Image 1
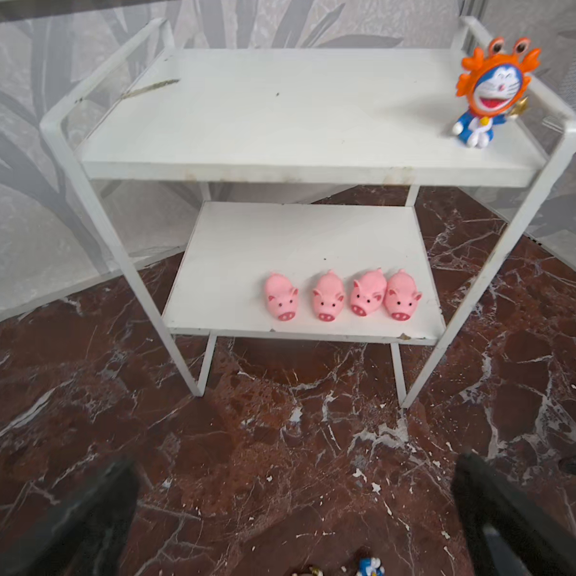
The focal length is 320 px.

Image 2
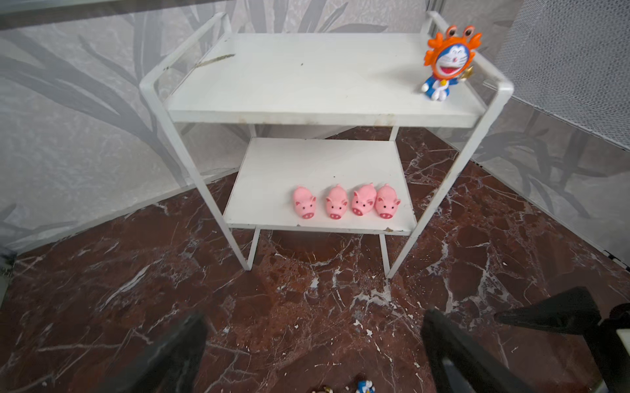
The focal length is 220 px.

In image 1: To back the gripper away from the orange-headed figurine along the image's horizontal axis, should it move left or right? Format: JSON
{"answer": "left"}

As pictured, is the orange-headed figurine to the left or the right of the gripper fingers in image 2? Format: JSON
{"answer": "right"}

